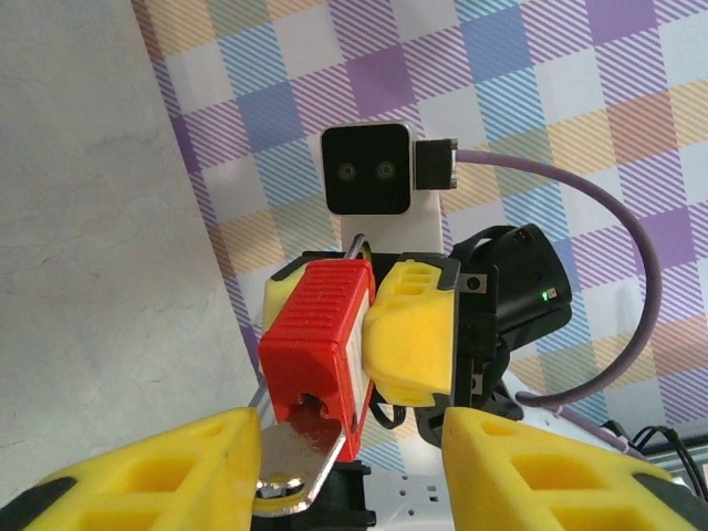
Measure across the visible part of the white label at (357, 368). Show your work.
Physical span ≈ 2.9 cm
Endpoints: (357, 313), (357, 423)
Span in pixels = 423 − 313 = 110 px
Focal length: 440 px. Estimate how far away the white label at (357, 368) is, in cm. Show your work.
Depth = focal length × physical span / span in pixels = 440 × 2.9 / 110 = 11.6 cm
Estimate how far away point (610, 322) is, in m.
0.695
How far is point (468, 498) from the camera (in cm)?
7.6
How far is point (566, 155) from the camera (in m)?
0.653
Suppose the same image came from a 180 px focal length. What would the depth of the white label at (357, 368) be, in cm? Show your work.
Depth = focal length × physical span / span in pixels = 180 × 2.9 / 110 = 4.7 cm
